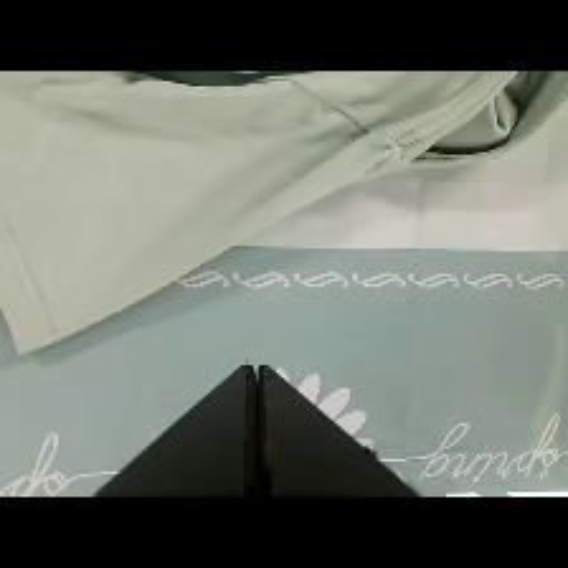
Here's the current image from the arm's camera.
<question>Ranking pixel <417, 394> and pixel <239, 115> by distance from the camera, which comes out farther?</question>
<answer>pixel <417, 394></answer>
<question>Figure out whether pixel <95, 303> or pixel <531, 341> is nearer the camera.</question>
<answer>pixel <95, 303></answer>
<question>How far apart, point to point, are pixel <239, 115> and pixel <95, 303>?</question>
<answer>5.1 in</answer>
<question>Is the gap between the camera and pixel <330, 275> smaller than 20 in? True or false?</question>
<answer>true</answer>
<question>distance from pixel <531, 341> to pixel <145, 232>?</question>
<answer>9.8 in</answer>
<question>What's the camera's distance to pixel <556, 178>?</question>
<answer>14.5 in</answer>
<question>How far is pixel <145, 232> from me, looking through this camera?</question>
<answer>13.0 in</answer>
